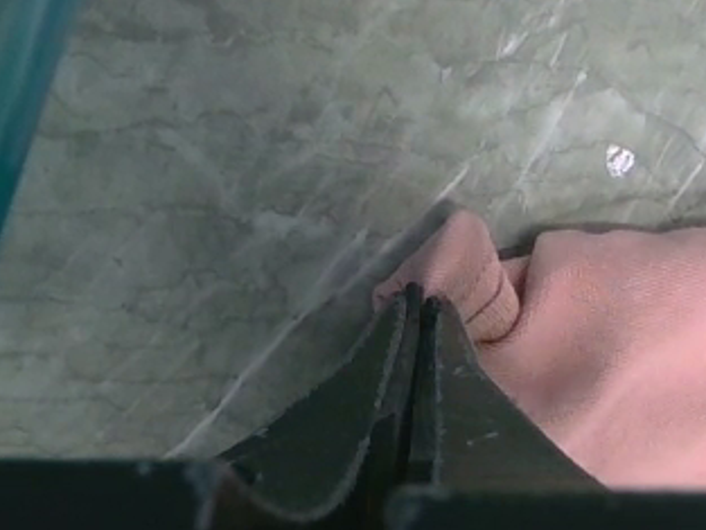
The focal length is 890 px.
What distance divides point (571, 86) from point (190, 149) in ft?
0.230

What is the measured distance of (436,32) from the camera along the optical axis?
147 millimetres

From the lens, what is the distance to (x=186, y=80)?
13.7 centimetres

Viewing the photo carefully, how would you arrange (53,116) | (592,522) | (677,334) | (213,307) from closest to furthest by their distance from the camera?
(592,522) < (53,116) < (213,307) < (677,334)

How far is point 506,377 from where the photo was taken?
0.177 metres

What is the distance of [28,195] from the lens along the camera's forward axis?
5.37 inches

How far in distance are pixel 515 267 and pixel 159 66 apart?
7.5 centimetres

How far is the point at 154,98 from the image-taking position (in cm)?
13.7

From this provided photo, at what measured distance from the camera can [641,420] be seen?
19.4 centimetres

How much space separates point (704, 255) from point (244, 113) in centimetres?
10.3

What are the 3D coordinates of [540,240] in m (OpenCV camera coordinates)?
(0.036, -0.005, 0.169)

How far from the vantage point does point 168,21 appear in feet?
0.436

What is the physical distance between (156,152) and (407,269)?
1.93 inches

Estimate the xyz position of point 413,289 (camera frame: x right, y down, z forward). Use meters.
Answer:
(0.011, 0.004, 0.155)

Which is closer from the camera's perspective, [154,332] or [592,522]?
[592,522]

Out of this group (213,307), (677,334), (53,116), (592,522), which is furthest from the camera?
(677,334)

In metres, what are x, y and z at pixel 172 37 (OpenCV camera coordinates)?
(-0.027, -0.034, 0.134)

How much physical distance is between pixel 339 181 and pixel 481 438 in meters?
0.074

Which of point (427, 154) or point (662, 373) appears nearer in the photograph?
point (427, 154)

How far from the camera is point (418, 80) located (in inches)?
5.89

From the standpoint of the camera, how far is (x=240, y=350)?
15.8cm

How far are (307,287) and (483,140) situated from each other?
4.1 cm

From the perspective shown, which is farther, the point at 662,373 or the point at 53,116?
the point at 662,373
